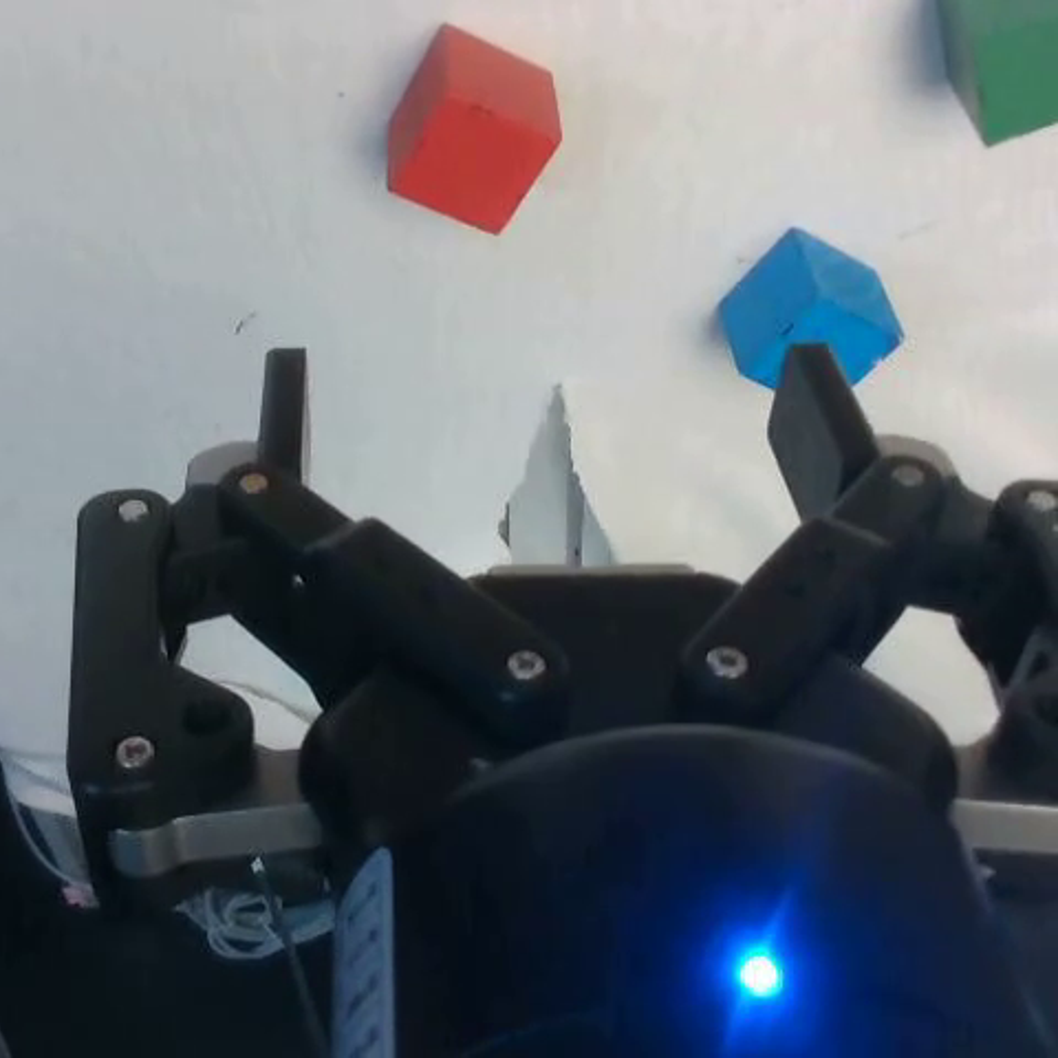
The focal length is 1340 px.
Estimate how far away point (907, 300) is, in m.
0.62
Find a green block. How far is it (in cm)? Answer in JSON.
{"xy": [1003, 62], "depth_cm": 47.5}
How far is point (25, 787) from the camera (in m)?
0.94
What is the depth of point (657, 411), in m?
0.67
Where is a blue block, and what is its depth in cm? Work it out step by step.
Pixel: (810, 305)
Opposite edges: (751, 379), (867, 264)
Span in the image = sqrt((867 - 751)^2 + (379 - 264)^2) = 163 px
Real span: about 7.4 cm
Distance = focal length * real span / span in the image = 1340 * 7.4 / 163 = 60.8 cm
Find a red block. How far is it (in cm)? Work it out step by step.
Pixel: (474, 124)
Opposite edges: (436, 212), (510, 54)
Span in the image = sqrt((510 - 436)^2 + (212 - 54)^2) = 174 px
Real span: about 6.6 cm
Distance = focal length * real span / span in the image = 1340 * 6.6 / 174 = 50.8 cm
